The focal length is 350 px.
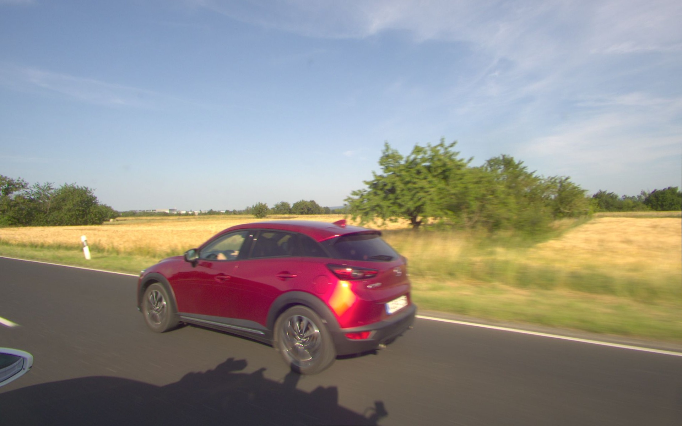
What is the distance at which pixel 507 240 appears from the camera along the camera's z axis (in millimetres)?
14305

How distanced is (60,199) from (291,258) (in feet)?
242

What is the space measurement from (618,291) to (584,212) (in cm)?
4430

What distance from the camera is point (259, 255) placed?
177 inches

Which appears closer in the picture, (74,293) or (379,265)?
(379,265)

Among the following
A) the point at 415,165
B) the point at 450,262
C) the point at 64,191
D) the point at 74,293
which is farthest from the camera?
the point at 64,191

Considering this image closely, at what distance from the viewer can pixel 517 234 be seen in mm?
15871

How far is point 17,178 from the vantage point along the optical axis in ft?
188

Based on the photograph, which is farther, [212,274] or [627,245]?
[627,245]

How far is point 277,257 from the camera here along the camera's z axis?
380cm

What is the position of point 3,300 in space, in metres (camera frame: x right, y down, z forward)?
(-6.45, 1.49, 6.66)

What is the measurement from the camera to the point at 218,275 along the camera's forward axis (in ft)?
13.6

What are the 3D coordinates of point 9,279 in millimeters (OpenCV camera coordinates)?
(-8738, 1529, 9178)

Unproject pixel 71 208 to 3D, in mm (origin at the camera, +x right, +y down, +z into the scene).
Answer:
(-47450, -1903, 61240)

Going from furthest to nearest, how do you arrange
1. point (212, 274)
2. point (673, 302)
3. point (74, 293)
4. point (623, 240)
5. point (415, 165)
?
point (415, 165) > point (623, 240) > point (74, 293) > point (673, 302) > point (212, 274)

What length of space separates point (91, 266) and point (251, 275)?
1076 centimetres

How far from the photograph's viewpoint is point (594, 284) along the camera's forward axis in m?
7.70

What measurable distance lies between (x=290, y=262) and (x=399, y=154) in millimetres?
17413

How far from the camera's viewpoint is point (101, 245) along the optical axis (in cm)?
1882

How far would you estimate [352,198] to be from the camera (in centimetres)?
2066

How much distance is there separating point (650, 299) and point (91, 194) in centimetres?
7808

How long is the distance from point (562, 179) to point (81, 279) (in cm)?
4015

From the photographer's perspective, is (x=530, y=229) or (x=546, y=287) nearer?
(x=546, y=287)
